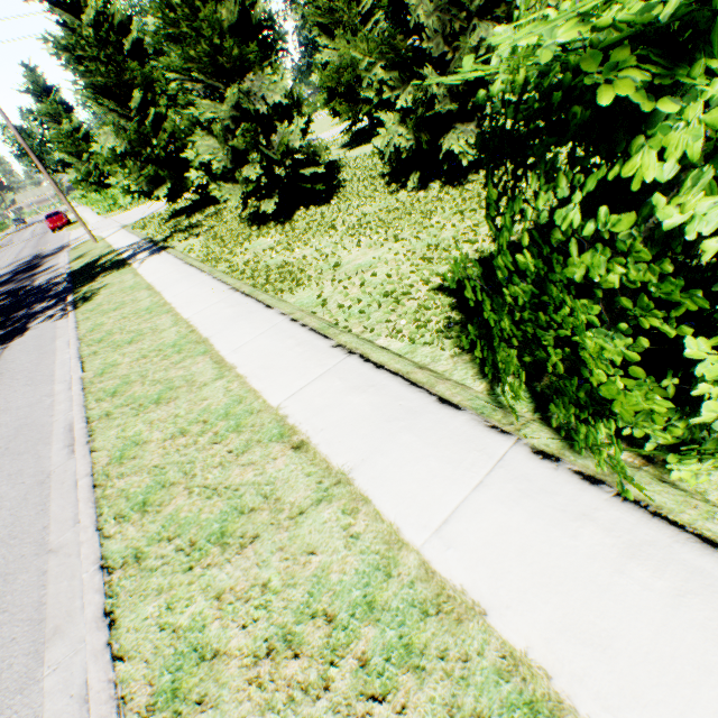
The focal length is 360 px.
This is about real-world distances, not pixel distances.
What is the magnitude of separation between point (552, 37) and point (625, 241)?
87 cm

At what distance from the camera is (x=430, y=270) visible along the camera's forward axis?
5828 millimetres

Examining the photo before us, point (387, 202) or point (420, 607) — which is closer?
point (420, 607)

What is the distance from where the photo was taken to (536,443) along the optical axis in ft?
9.11

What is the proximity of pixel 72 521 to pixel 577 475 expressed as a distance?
471 cm

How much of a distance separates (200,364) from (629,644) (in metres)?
5.30

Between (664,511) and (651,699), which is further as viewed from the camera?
(664,511)

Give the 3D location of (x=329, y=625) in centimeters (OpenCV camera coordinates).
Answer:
(-18, 164, 221)

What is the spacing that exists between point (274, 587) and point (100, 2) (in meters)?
20.5

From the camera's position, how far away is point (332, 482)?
302 cm

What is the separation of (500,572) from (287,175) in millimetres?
11277

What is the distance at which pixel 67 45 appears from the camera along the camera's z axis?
44.2 ft

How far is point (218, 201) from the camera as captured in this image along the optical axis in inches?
778

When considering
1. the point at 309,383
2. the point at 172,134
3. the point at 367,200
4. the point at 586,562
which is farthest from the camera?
the point at 172,134

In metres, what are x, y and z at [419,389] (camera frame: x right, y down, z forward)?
(0.60, 0.31, 3.62)

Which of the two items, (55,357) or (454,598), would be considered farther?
(55,357)

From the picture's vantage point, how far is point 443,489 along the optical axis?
2.70m

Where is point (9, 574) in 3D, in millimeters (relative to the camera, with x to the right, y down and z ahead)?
(-3282, 2028, 3371)

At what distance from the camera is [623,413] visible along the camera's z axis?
180 cm

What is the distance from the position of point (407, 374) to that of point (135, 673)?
122 inches

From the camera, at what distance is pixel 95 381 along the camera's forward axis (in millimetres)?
5855

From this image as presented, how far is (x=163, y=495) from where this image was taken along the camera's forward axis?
3457 millimetres

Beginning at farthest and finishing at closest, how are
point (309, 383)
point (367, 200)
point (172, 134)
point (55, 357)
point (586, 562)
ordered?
point (172, 134), point (367, 200), point (55, 357), point (309, 383), point (586, 562)
